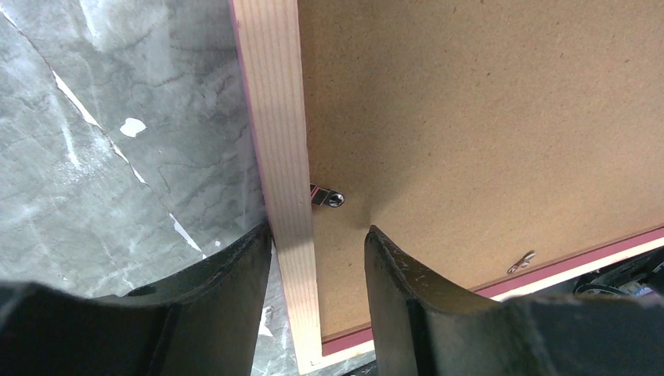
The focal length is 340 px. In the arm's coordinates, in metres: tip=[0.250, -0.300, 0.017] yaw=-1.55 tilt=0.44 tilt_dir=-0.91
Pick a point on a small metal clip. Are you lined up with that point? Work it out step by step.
Small metal clip: pixel (328, 197)
Where the gripper would land: (316, 228)
Gap right in the image: about 0.004 m
Gap up in the image: about 0.017 m
Image right, in the arm's axes = (cos(yaw), sin(yaw)) = (cos(-1.55), sin(-1.55)) = (0.021, -1.000)
Image up, in the arm's axes = (-sin(yaw), cos(yaw)) = (1.000, 0.021)
Move = gap right * image right + gap up * image up = 0.004 * (0.021, -1.000) + 0.017 * (1.000, 0.021) = (0.017, -0.004) m
Target = tip + move = (0.250, -0.300) + (0.017, -0.004) = (0.267, -0.304) m
Distance to move = sqrt(0.017^2 + (-0.004)^2) = 0.017 m
Lined up (within 0.02 m)? 0.017 < 0.02, so yes
